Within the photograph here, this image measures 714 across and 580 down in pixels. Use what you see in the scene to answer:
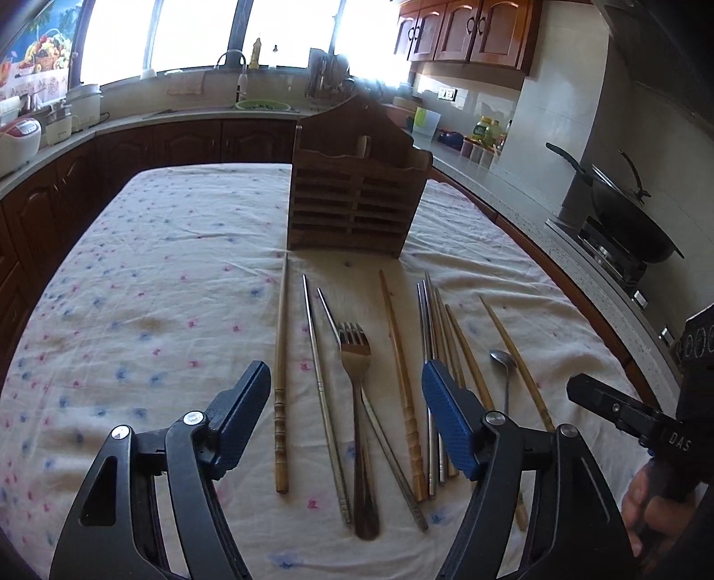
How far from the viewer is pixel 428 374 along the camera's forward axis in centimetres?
10.7

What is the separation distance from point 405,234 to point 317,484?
0.903ft

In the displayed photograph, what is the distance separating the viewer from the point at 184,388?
0.522ft

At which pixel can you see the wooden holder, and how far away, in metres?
(357, 201), 0.281 metres

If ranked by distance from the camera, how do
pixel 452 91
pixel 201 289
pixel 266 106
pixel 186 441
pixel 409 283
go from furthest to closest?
pixel 452 91 → pixel 266 106 → pixel 409 283 → pixel 201 289 → pixel 186 441

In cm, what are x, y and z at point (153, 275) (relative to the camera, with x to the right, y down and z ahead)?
(-19.1, -1.8, 23.0)

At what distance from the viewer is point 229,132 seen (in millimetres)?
1028

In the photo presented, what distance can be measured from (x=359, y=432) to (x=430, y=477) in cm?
5.8

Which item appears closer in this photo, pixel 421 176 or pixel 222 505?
pixel 222 505

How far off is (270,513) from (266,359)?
0.111 m

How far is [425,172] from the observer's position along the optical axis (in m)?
0.268

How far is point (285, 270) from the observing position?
0.275 m

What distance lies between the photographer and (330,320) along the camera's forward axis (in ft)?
0.772

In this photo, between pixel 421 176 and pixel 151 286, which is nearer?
pixel 151 286

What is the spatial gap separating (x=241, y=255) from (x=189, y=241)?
0.074 meters

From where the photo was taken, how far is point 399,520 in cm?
12.1

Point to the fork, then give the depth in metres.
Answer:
(357, 357), 0.202 metres

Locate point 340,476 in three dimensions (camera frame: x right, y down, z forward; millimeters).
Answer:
(-2, 111, 140)

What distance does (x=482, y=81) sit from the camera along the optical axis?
1012mm
